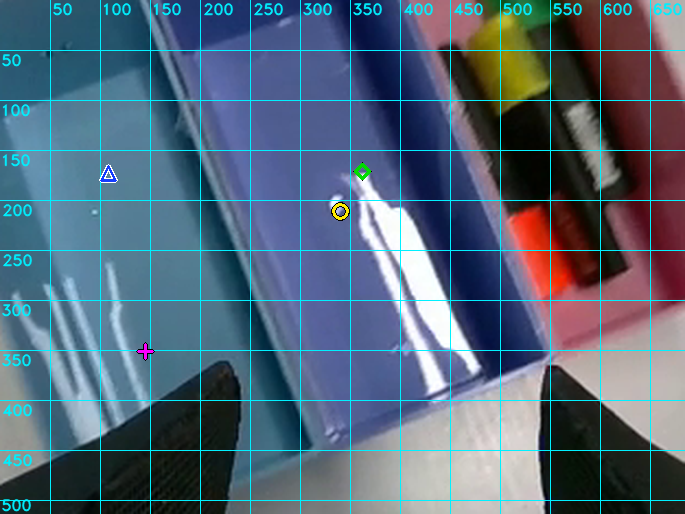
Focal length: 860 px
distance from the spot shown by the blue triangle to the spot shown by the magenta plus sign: 69 mm
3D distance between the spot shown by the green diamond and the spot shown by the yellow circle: 18 mm
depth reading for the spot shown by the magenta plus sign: 322 mm
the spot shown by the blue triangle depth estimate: 334 mm
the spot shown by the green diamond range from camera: 333 mm
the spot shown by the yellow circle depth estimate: 330 mm
